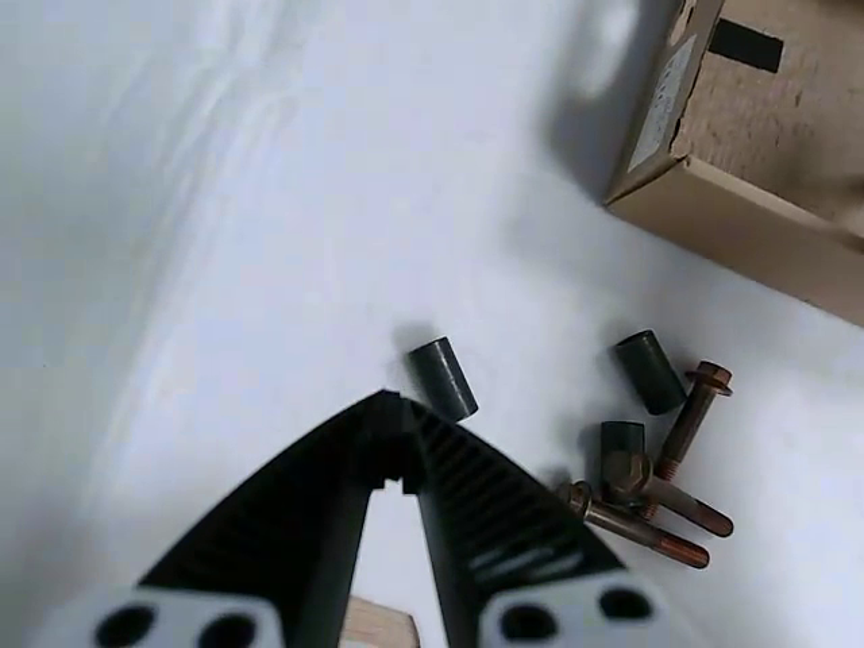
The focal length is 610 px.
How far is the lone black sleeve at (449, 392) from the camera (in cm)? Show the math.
Physical span: about 3.4 cm
Edges: (425, 344), (463, 419)
Apparent span = sqrt((463 - 425)^2 + (419 - 344)^2) = 84 px
Depth = focal length * physical span / apparent span = 610 * 3.4 / 84 = 24.7 cm
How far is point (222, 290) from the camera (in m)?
0.253
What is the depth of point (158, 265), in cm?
25.0
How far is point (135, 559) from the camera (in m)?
0.236
